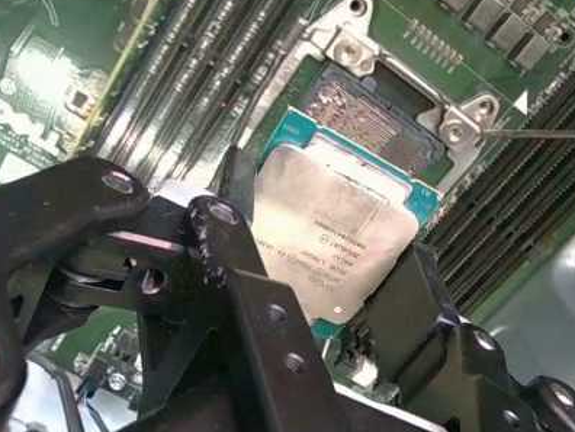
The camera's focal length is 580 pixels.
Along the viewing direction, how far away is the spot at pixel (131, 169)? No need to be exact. about 21 cm
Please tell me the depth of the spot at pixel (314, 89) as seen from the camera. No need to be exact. about 20 cm
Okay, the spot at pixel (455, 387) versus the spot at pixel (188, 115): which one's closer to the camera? the spot at pixel (455, 387)
